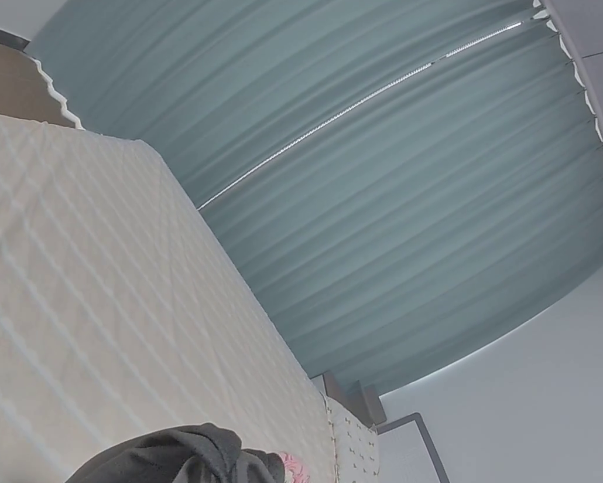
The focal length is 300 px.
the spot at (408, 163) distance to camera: 66.3 in
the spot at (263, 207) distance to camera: 66.7 in
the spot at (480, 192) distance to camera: 68.1 in
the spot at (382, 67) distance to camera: 62.2 in
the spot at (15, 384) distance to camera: 9.3 in
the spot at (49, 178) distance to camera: 20.2 in
